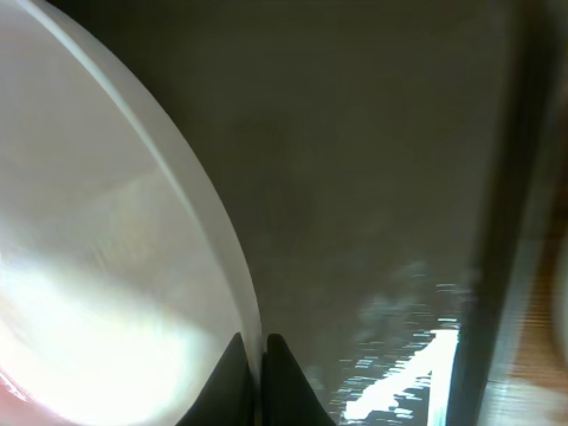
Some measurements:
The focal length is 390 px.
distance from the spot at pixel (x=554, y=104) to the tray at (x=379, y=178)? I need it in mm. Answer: about 78 millimetres
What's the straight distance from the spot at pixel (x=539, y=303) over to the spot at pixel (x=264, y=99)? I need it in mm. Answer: about 155 millimetres
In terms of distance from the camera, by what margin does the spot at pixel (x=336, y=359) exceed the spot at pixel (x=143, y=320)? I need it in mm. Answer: about 76 millimetres
